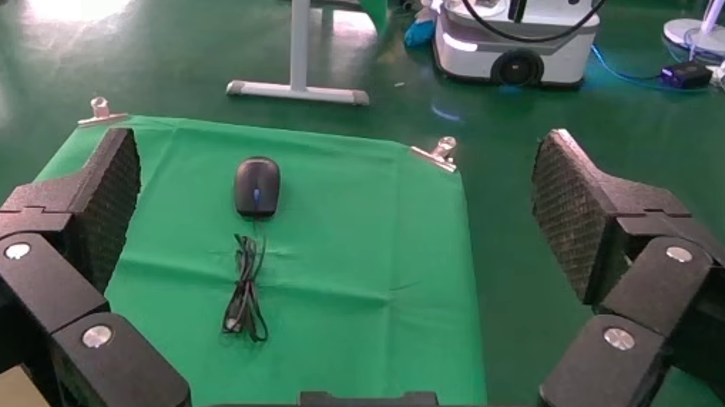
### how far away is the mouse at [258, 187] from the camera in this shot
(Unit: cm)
about 85.1 centimetres

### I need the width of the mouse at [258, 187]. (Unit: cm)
about 6.3 centimetres

